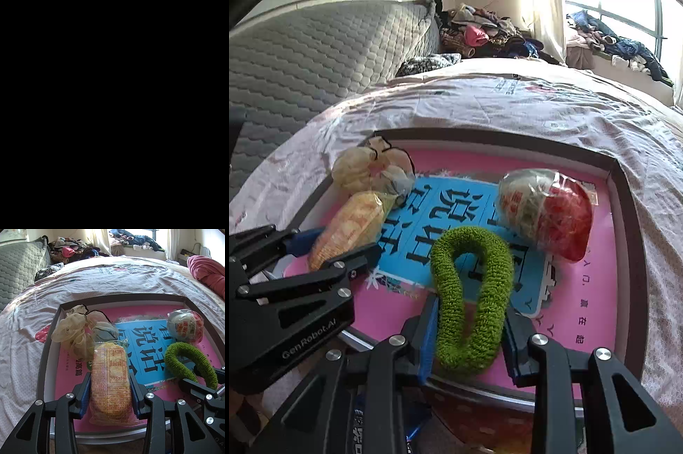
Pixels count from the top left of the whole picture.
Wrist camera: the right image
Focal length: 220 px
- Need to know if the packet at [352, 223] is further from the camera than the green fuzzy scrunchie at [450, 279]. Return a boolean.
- true
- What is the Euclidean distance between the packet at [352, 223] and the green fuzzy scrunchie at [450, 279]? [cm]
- 8.8 cm
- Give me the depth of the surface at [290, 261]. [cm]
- 16.5 cm
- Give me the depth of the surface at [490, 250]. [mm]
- 113 mm
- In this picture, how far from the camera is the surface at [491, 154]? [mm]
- 223 mm
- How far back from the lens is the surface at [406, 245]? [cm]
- 16.5 cm
